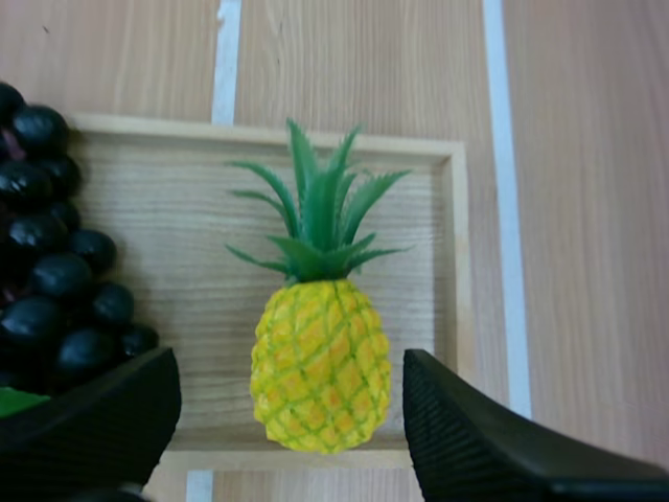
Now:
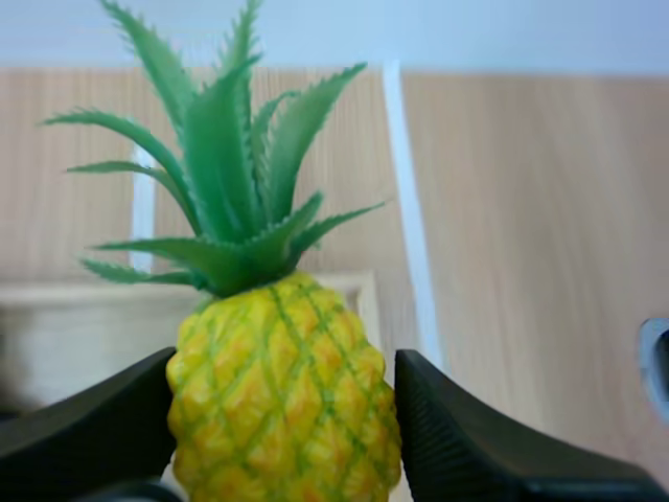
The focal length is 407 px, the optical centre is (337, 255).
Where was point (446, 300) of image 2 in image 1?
[529, 189]
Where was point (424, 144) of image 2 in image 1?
[519, 30]
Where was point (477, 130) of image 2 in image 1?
[577, 20]
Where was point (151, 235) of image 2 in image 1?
[233, 91]
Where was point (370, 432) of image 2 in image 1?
moved
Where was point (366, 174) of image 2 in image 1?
[456, 53]
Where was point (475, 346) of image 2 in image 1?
[555, 238]
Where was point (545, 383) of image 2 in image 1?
[623, 283]
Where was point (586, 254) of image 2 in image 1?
out of view
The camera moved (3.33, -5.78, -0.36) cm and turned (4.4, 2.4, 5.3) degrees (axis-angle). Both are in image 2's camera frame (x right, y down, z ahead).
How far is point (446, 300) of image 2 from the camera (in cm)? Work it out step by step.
In image 1: (529, 189)
Lens distortion: small
With the camera's turn undone = (529, 189) rotated by (-4.4, -2.4, -5.3) degrees = (501, 205)
Parallax in y = 205 − 300 = -95 px
Pixels from centre = 205 − 255 = -50 px
Depth = (focal length × move down − pixels from centre × move ahead) / parallax = (407 × (-5.78) − (-50) × (-0.36)) / (-95) = (-2352.46 − 18) / (-95) = -2370.46 / (-95) = 25.0 cm
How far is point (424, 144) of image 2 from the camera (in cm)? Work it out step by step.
In image 1: (519, 30)
Lens distortion: small
With the camera's turn undone = (519, 30) rotated by (-4.4, -2.4, -5.3) degrees = (474, 58)
Parallax in y = 58 − 144 = -86 px
Pixels from centre = 58 − 255 = -197 px
Depth = (focal length × move down − pixels from centre × move ahead) / parallax = (407 × (-5.78) − (-197) × (-0.36)) / (-86) = (-2352.46 − 70.92) / (-86) = -2423.38 / (-86) = 28.2 cm
